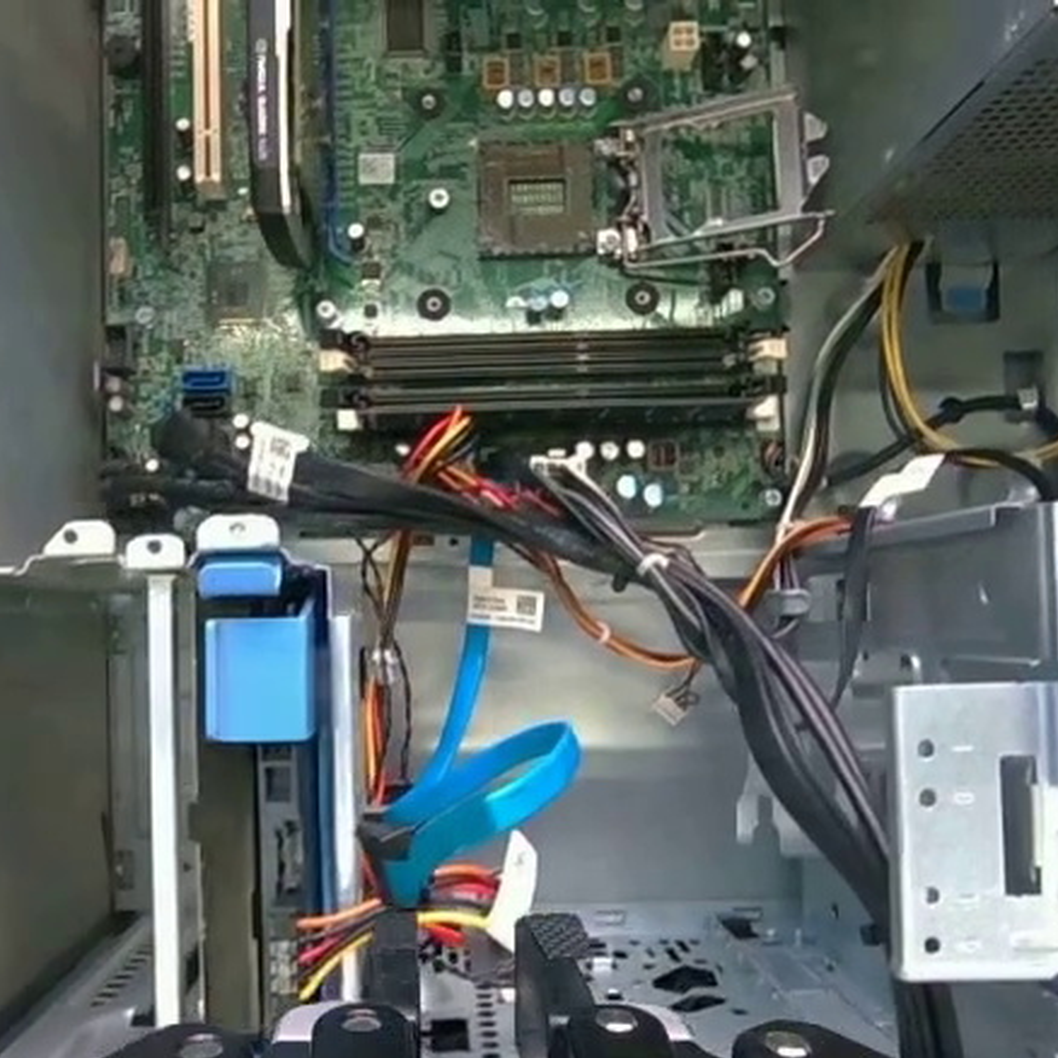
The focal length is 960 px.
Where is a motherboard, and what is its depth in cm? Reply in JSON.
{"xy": [392, 216], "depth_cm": 34.7}
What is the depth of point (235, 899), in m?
0.21
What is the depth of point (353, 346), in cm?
33.0
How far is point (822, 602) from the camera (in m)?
0.32
